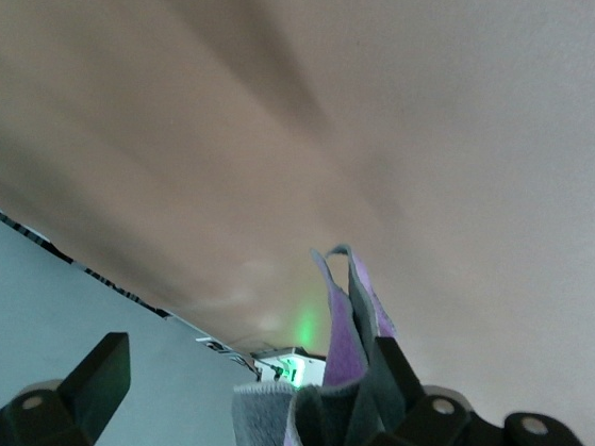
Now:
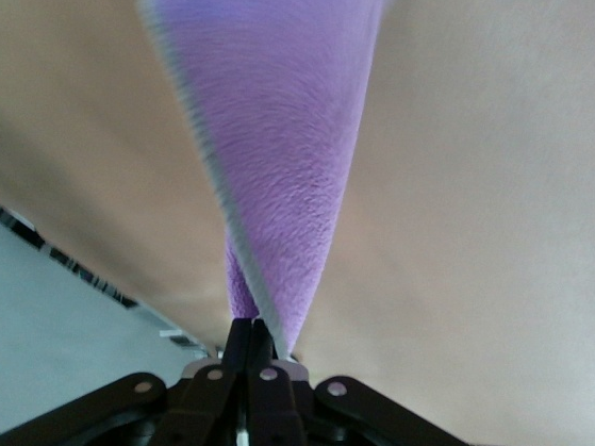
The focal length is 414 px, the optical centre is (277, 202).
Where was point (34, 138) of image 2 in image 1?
[31, 145]
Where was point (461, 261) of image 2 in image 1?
[520, 246]
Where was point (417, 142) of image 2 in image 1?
[459, 105]
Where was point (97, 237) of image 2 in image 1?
[113, 247]
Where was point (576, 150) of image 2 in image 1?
out of view
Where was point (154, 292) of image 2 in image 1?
[179, 299]
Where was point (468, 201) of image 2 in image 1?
[527, 174]
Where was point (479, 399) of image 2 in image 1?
[547, 400]
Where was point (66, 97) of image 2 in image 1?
[54, 94]
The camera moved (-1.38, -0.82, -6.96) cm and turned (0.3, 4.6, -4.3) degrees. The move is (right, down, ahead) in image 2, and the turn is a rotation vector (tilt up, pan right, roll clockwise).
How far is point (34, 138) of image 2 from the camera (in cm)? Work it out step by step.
Same point in image 1: (31, 145)
Lens distortion: small
With the camera's turn undone = (31, 145) rotated by (-0.3, -4.6, 4.3) degrees = (-11, 124)
Disparity in x = -11 - 34 = -45 px
Pixels from centre = -11 - 277 = -288 px
Depth = (focal length * move right - pixels from centre * move ahead) / disparity = (414 * (-1.38) - (-288) * (-6.96)) / (-45) = (-571.32 - 2004.48) / (-45) = -2575.8 / (-45) = 57.2 cm
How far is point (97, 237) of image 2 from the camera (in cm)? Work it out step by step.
Same point in image 1: (113, 247)
Lens distortion: small
With the camera's turn undone = (113, 247) rotated by (-0.3, -4.6, 4.3) degrees = (70, 237)
Disparity in x = 70 - 97 = -27 px
Pixels from centre = 70 - 277 = -207 px
Depth = (focal length * move right - pixels from centre * move ahead) / disparity = (414 * (-1.38) - (-207) * (-6.96)) / (-27) = (-571.32 - 1440.72) / (-27) = -2012.04 / (-27) = 74.5 cm
